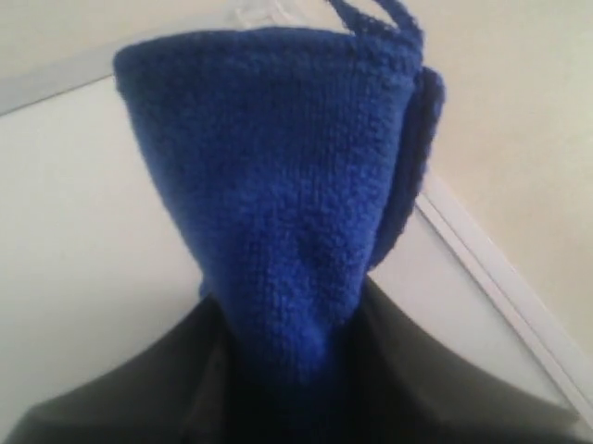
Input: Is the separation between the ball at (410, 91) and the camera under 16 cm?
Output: This image doesn't seem to have a ball in it.
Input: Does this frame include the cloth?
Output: Yes.
